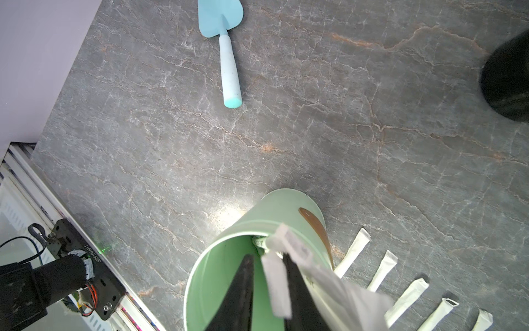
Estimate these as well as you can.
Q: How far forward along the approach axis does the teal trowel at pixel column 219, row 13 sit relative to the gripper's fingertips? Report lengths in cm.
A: Along the gripper's pointing direction, the teal trowel at pixel column 219, row 13 lies ahead of the fingertips by 27.7 cm.
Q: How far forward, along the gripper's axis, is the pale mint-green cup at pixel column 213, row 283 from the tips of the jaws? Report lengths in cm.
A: The pale mint-green cup at pixel column 213, row 283 lies ahead of the gripper tips, along the gripper axis, by 3.4 cm.
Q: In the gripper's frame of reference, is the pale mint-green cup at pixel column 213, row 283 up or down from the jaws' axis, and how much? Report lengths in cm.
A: The up/down move of the end effector in its own frame that lines it up with the pale mint-green cup at pixel column 213, row 283 is 6.8 cm down.
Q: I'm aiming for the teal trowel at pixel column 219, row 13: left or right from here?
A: Horizontally, the teal trowel at pixel column 219, row 13 is offset from the gripper to the left.
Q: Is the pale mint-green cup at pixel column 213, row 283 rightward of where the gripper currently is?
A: no
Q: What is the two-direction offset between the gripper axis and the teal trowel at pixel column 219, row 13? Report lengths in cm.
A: The in-plane displacement from the gripper axis to the teal trowel at pixel column 219, row 13 amounts to 7.2 cm left and 14.8 cm up.
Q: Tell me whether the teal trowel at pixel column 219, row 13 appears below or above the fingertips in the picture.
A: In the picture, the teal trowel at pixel column 219, row 13 is above the fingertips.
